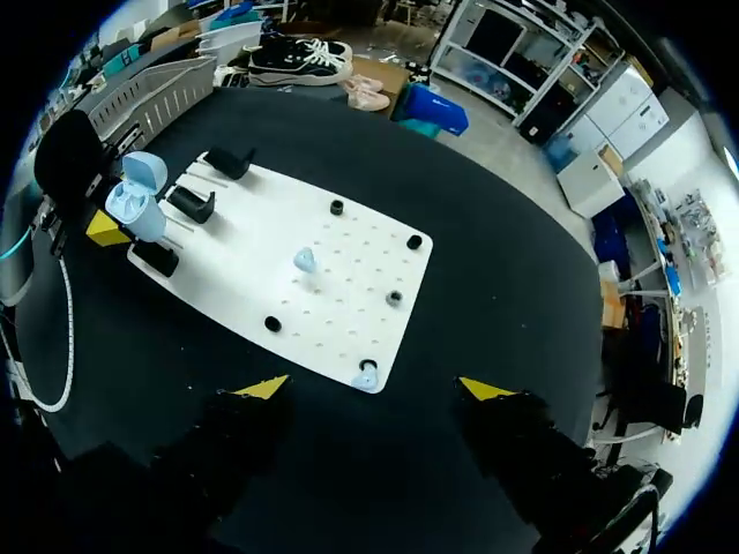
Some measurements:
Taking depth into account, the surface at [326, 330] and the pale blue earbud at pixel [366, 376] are 5 cm apart.
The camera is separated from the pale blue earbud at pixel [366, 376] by 15 cm.
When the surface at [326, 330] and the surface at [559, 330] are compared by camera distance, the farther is the surface at [559, 330].
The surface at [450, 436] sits 19 cm from the camera.
